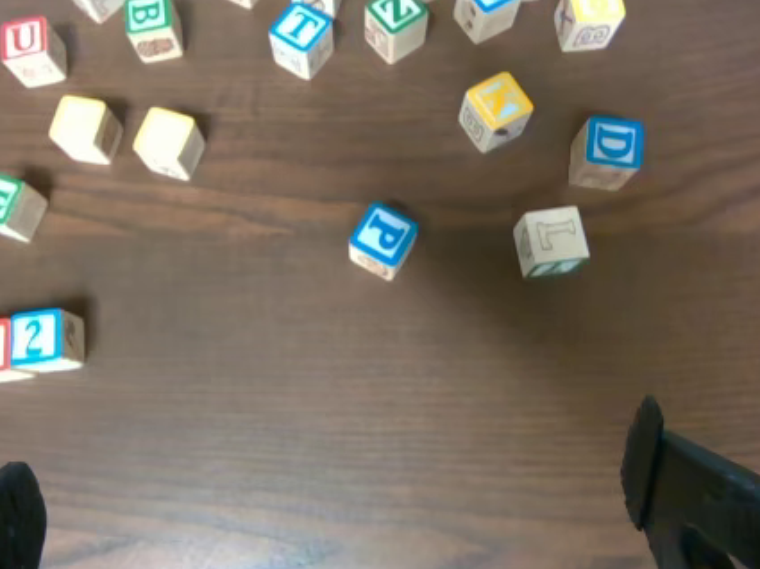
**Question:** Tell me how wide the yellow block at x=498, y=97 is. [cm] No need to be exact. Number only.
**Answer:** 3

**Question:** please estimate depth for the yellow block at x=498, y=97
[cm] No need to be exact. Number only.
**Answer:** 34

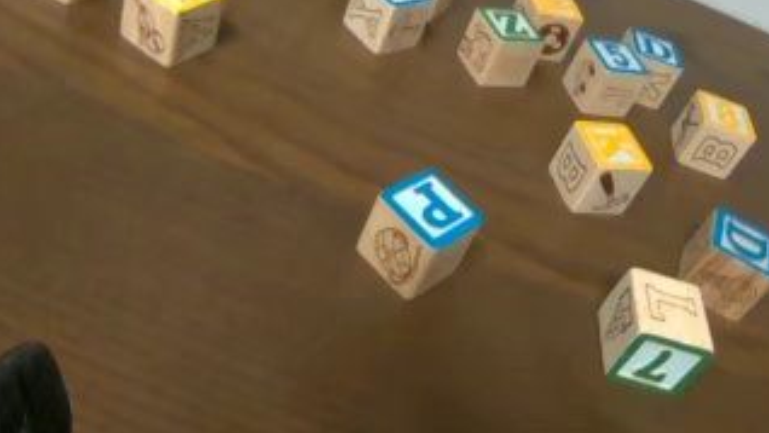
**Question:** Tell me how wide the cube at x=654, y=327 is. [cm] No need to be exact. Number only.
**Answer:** 4

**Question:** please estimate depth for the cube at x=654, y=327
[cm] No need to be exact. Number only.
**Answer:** 27

